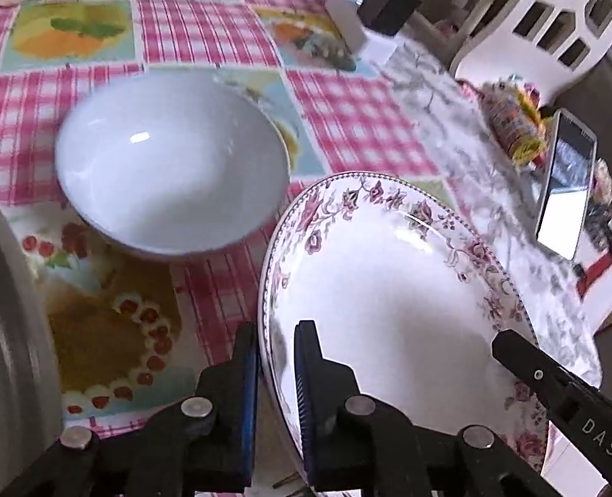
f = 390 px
(1) how far between the plain white bowl seen at (172, 162) and the tablecloth seen at (204, 33)
Give it in cm. Number only.
Solution: 17.3
(2) Measure the spot at (104, 182) to the floral plate seen at (399, 304), straight line. Give it in cm. Number only.
Solution: 16.2
(3) Distance of the floral plate seen at (399, 304) from camera < 10 cm?
Solution: No.
(4) The plain white bowl seen at (172, 162) or the tablecloth seen at (204, 33): which one is farther away from the camera?
Solution: tablecloth
(5) What's the range from the camera to the spot at (188, 162) (cm)? Number only.
Solution: 21.3
(6) Depth ordering question: the spot at (213, 487) in front of the spot at (61, 332) relative to the camera?
Solution: Yes.
(7) Tell me which of the spot at (244, 160) and the spot at (104, 182) sits nearer to the lens.
Solution: spot at (104, 182)
